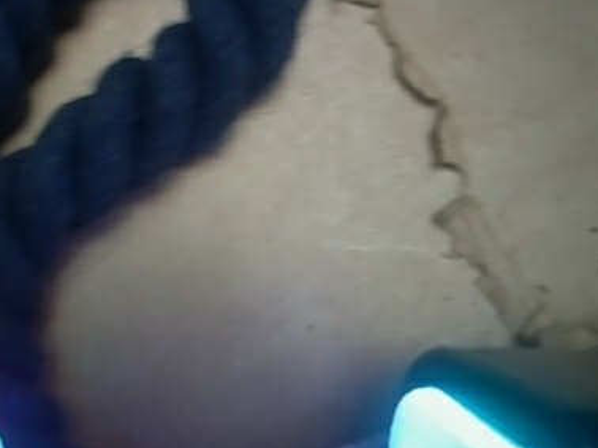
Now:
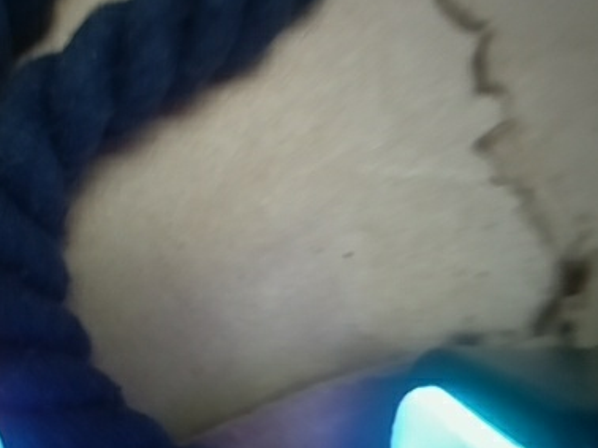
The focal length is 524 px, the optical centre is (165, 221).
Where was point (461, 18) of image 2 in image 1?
[417, 93]
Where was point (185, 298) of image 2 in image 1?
[158, 370]
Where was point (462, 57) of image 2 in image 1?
[421, 131]
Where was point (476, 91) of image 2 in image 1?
[435, 165]
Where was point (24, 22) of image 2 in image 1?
[1, 116]
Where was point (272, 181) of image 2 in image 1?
[237, 258]
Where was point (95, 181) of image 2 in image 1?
[73, 260]
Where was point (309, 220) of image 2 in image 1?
[272, 295]
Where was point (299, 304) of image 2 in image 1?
[264, 376]
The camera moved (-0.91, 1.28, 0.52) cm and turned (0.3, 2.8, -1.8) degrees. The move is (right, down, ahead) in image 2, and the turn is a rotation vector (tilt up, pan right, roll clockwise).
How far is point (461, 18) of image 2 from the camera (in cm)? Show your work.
Match in image 1: (417, 93)
Lens distortion: too large to triangulate
Depth ≈ 7.9 cm
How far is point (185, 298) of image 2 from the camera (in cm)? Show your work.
Match in image 1: (158, 370)
Lens distortion: small
With the camera's turn undone = (158, 370) rotated by (-0.3, -2.8, 1.8) degrees = (128, 373)
Disparity in y = 373 - 298 = 75 px
Pixels from centre = 373 - 221 = 152 px
Depth = (focal length * move down - pixels from centre * move ahead) / disparity = (524 * 1.28 - 152 * 0.52) / 75 = (670.72 - 79.04) / 75 = 591.68 / 75 = 7.9 cm
